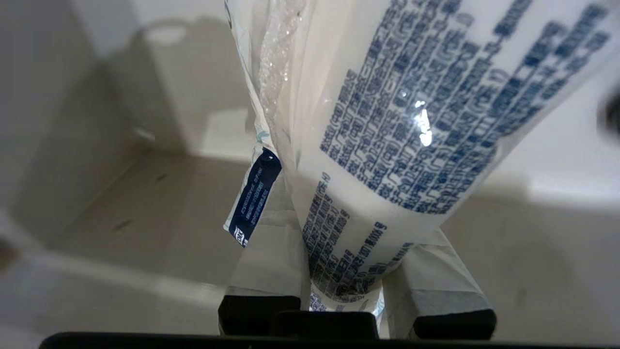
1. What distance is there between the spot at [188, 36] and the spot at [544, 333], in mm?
around 337mm
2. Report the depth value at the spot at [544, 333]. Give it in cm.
around 21.4cm
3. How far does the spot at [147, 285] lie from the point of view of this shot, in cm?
around 25.1cm
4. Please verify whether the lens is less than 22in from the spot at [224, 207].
yes
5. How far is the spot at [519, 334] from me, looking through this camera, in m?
around 0.215m
